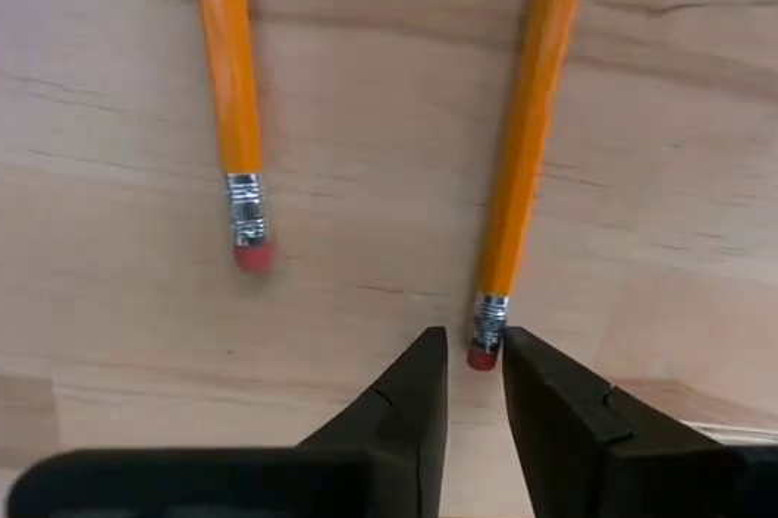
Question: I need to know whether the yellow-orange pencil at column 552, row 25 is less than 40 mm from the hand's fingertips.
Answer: nope

